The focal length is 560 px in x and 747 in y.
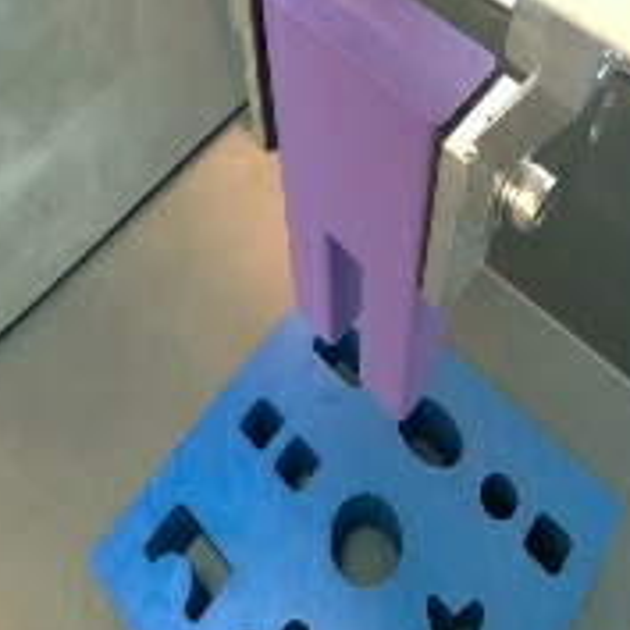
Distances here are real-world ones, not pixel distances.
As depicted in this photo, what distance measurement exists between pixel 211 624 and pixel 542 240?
12.06 inches

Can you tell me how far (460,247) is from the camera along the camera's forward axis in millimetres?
118

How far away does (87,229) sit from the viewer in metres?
0.507

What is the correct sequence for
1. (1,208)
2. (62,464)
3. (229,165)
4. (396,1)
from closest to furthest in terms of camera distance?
(396,1) < (62,464) < (1,208) < (229,165)

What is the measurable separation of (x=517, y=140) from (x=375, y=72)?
0.096 ft

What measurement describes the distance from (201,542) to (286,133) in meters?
0.299

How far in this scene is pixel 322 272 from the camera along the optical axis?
6.72 inches

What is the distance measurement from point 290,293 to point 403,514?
189 mm

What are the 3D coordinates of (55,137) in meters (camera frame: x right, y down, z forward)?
(-0.231, -0.119, 0.496)

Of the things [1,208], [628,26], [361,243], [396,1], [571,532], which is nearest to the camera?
[628,26]

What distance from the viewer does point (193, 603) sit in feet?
1.103

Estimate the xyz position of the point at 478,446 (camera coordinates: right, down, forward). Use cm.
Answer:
(10.3, 6.2, 34.6)

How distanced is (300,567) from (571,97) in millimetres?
275

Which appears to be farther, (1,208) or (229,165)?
(229,165)

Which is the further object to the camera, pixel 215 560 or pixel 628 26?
pixel 215 560

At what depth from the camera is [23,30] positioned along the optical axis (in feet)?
1.597

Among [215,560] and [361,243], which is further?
[215,560]

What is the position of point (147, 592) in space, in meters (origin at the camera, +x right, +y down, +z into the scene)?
(-0.098, 0.122, 0.327)

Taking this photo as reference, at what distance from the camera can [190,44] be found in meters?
0.552

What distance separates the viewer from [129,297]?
485 mm

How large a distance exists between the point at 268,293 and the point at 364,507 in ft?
0.571

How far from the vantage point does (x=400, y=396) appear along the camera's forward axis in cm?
17.2

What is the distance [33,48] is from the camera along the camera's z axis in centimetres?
49.0
